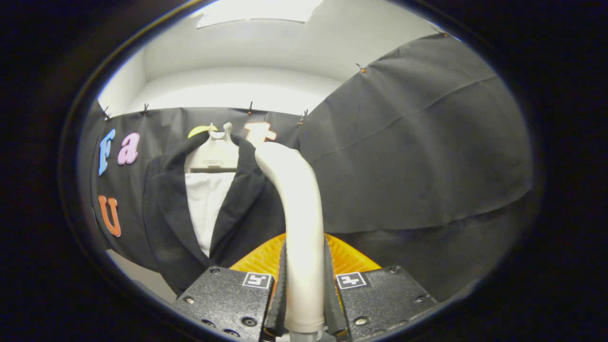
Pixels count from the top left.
How far back from the lens is point (321,139)?
Answer:
0.71 metres
Could you estimate how far point (419,128) is from the camera?
Answer:
0.32 metres
Checking: how far is point (221,249) from my camera right now?
Answer:
0.20 metres
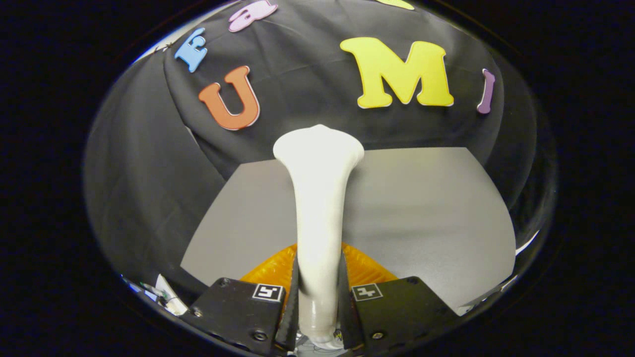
How far back from the lens is the grey table @ (436,208)?
Answer:
0.17 metres
Could you estimate how far point (384,248) is from the camera?
Answer:
0.15 metres
Checking: how far is point (233,148) from my camera right now?
Answer:
0.62 metres
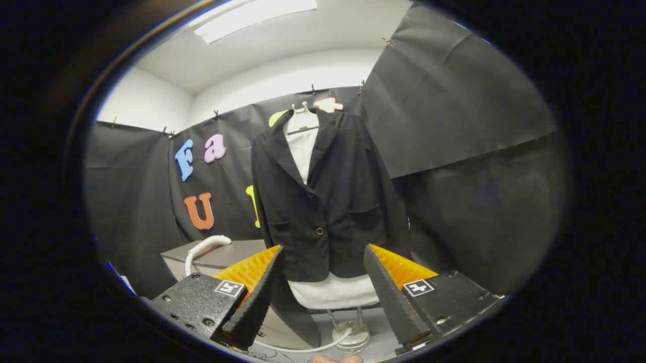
How far back from the lens is point (338,263)?
Answer:
0.43 metres
Could you estimate how far point (295,176) is from the camera?
Answer:
0.46 metres
Checking: how far is point (270,207) from my camera right now?
Answer:
0.48 metres
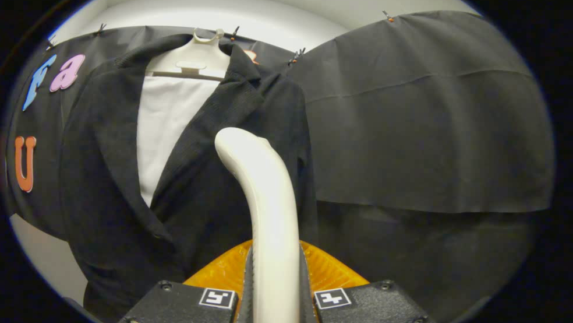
How far back from the lens is point (391,44)?
Answer:
0.40 metres
Could you estimate how far the dark jacket @ (193,186) is from the camera?
Answer:
0.18 metres
Checking: how far is the white shirt @ (165,123) from my camera right now?
Answer:
0.19 metres
